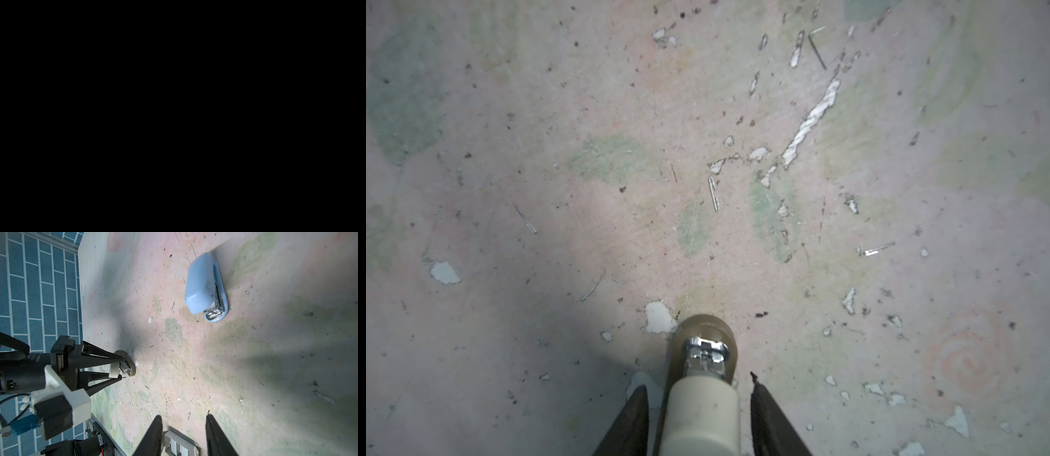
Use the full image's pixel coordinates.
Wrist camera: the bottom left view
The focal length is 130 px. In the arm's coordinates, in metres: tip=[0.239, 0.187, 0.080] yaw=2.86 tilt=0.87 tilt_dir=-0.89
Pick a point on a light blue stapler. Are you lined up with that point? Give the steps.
Light blue stapler: pixel (203, 284)
Going straight down, the gripper lands at: (222, 396)
Error right in the picture ≈ 0.005 m (measured parallel to the ground, though from here the point appears left of the landing spot)
Error up in the picture ≈ 0.101 m
Picture right, in the arm's axes = (cos(yaw), sin(yaw)) = (cos(2.86), sin(2.86)) = (-0.961, 0.278)
Picture up, in the arm's axes = (-sin(yaw), cos(yaw)) = (-0.278, -0.961)
Move = error right · picture right + error up · picture up = 0.005 · (-0.961, 0.278) + 0.101 · (-0.278, -0.961) = (-0.033, -0.096) m
Goal = tip + move = (0.239, 0.187) + (-0.033, -0.096) = (0.206, 0.091) m
Length of the move = √((-0.033)² + (-0.096)²) = 0.102 m
Lined up (within 0.02 m)? 0.102 ≥ 0.02, so no
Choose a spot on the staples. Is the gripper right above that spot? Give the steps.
Staples: pixel (180, 445)
Going straight down, the gripper lands at: (222, 396)
Error right in the picture ≈ -0.060 m
Error up in the picture ≈ -0.080 m
Picture right, in the arm's axes = (cos(yaw), sin(yaw)) = (cos(2.86), sin(2.86)) = (-0.961, 0.278)
Picture up, in the arm's axes = (-sin(yaw), cos(yaw)) = (-0.278, -0.961)
Move = error right · picture right + error up · picture up = -0.060 · (-0.961, 0.278) + (-0.080) · (-0.278, -0.961) = (0.080, 0.060) m
Goal = tip + move = (0.239, 0.187) + (0.080, 0.060) = (0.319, 0.247) m
Length of the move = √(0.080² + 0.060²) = 0.100 m
Lined up (within 0.02 m)? 0.100 ≥ 0.02, so no
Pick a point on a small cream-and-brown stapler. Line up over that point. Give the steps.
Small cream-and-brown stapler: pixel (114, 370)
Going straight down, the gripper lands at: (222, 396)
Error right in the picture ≈ -0.193 m
Error up in the picture ≈ 0.010 m
Picture right, in the arm's axes = (cos(yaw), sin(yaw)) = (cos(2.86), sin(2.86)) = (-0.961, 0.278)
Picture up, in the arm's axes = (-sin(yaw), cos(yaw)) = (-0.278, -0.961)
Move = error right · picture right + error up · picture up = -0.193 · (-0.961, 0.278) + 0.010 · (-0.278, -0.961) = (0.183, -0.063) m
Goal = tip + move = (0.239, 0.187) + (0.183, -0.063) = (0.422, 0.124) m
Length of the move = √(0.183² + (-0.063)²) = 0.194 m
Lined up already (within 0.02 m)? 0.194 ≥ 0.02, so no
